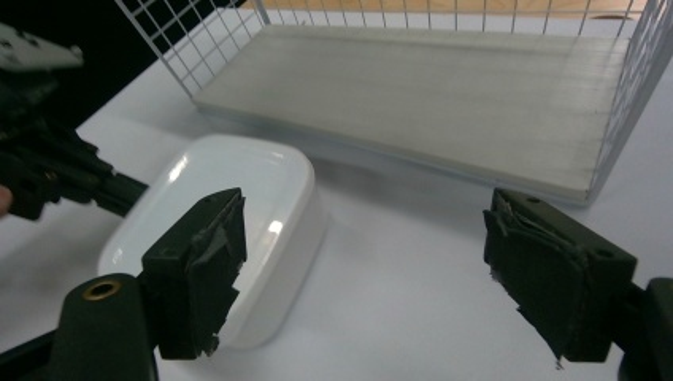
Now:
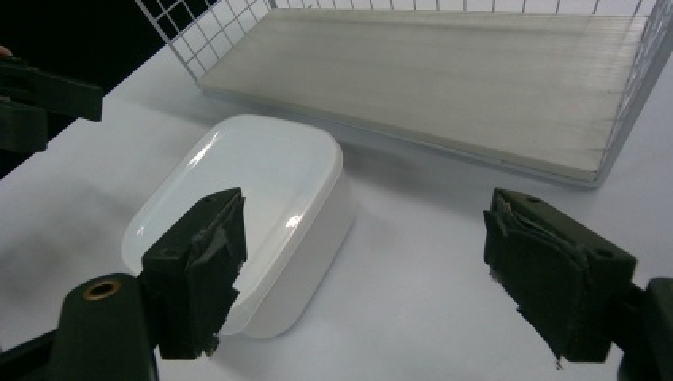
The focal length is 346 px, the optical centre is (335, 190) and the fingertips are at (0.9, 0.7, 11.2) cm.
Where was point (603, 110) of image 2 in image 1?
[592, 130]
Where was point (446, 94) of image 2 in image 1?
[440, 113]
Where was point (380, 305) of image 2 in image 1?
[362, 313]
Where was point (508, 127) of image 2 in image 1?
[501, 147]
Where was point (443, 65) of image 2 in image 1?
[436, 84]
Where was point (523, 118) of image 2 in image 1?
[515, 137]
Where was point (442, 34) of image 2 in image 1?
[434, 53]
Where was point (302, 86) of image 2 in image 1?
[297, 104]
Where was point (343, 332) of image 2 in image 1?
[326, 340]
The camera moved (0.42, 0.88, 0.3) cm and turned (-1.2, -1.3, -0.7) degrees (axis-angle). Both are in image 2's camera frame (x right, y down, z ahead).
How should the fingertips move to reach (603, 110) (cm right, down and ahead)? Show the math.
Same point in image 1: (592, 130)
Lens distortion: small
Without the rotation = (592, 130) rotated by (1.2, 1.3, 0.7) degrees = (606, 125)
Disparity in y = 125 − 110 = 15 px
Pixels from centre = 125 − 190 = -65 px
Depth = (focal length × move down − pixels from centre × move ahead) / disparity = (346 × 0.88 − (-65) × 0.3) / 15 = (304.48 − (-19.5)) / 15 = 323.98 / 15 = 21.6 cm
Right of the camera ≈ 16.9 cm
Down from the camera ≈ -5.0 cm
From the fingertips = (right, down, depth) − fingertips = (16.9, -5.0, 21.6) − (0.9, 0.7, 11.2) = (16.0, -5.7, 10.4) cm
If I closed now, would that point be between the fingertips? no
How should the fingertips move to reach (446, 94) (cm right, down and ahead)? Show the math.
Same point in image 1: (440, 113)
Lens distortion: small
Without the rotation = (440, 113) rotated by (1.2, 1.3, 0.7) degrees = (450, 106)
Disparity in y = 106 − 94 = 12 px
Pixels from centre = 106 − 190 = -84 px
Depth = (focal length × move down − pixels from centre × move ahead) / disparity = (346 × 0.88 − (-84) × 0.3) / 12 = (304.48 − (-25.2)) / 12 = 329.68 / 12 = 27.5 cm
Right of the camera = (x − centre x) × depth / focal length = (446 − 335) × 27.5 / 346 = 8.8 cm
Down from the camera = (y − centre y) × depth / focal length = (94 − 190) × 27.5 / 346 = -7.6 cm
From the fingertips = (right, down, depth) − fingertips = (8.8, -7.6, 27.5) − (0.9, 0.7, 11.2) = (7.9, -8.3, 16.3) cm
If I closed now, would that point be between the fingertips? no
